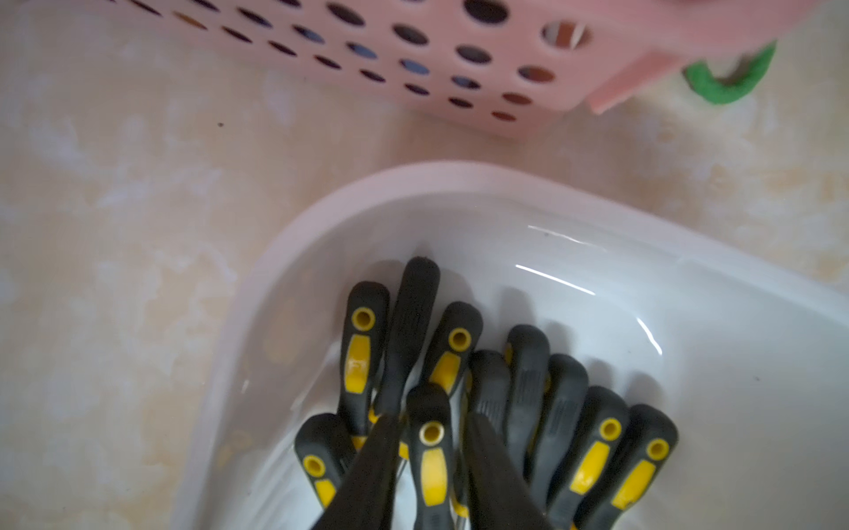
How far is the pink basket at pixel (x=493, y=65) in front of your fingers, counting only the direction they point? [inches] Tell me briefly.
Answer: 0.7 inches from the fingertips.
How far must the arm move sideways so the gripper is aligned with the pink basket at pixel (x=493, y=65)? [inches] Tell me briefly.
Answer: About 0.6 inches right, I think.
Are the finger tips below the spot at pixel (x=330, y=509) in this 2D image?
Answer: No.
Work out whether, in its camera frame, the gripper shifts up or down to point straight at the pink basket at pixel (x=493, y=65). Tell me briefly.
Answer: Up, in the camera frame.
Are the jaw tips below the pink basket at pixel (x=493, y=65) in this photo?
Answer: Yes.
